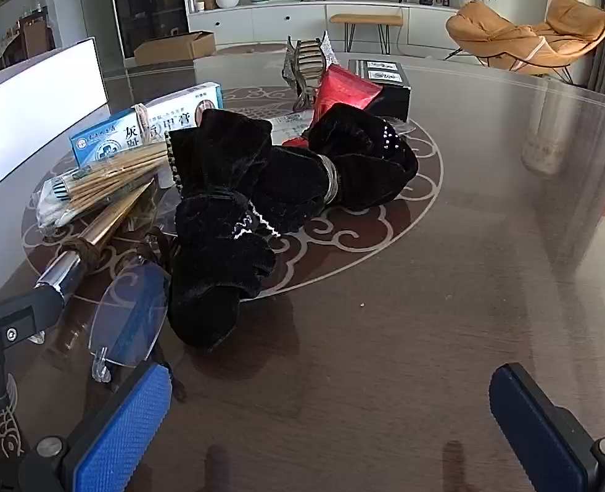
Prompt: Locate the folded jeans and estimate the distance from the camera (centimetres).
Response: I can't tell, because I don't see any folded jeans.

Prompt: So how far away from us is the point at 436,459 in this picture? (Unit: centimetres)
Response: 11.3 centimetres

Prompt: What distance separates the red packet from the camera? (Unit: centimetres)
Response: 25.5 centimetres

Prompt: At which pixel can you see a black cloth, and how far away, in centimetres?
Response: 260,196, 18.0 centimetres

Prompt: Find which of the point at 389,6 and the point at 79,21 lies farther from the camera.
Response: The point at 79,21

